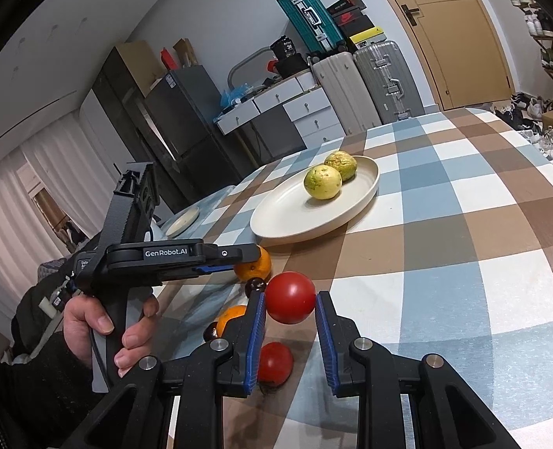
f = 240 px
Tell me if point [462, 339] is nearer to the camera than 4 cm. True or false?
false
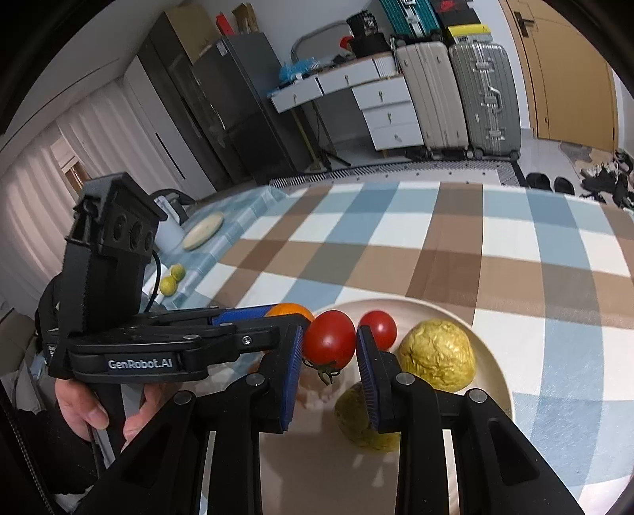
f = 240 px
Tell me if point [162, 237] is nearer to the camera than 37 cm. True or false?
false
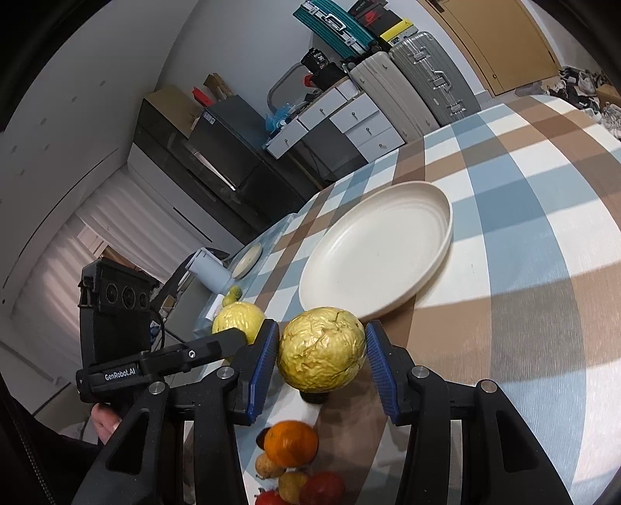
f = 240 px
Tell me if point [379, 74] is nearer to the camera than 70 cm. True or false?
false
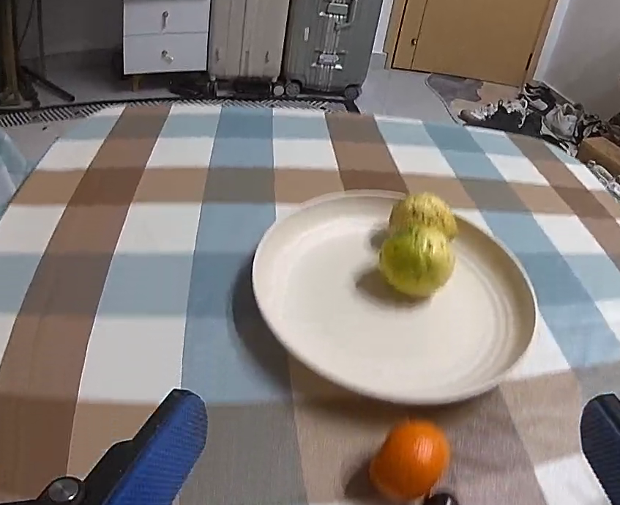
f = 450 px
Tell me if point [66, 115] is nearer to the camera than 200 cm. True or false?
true
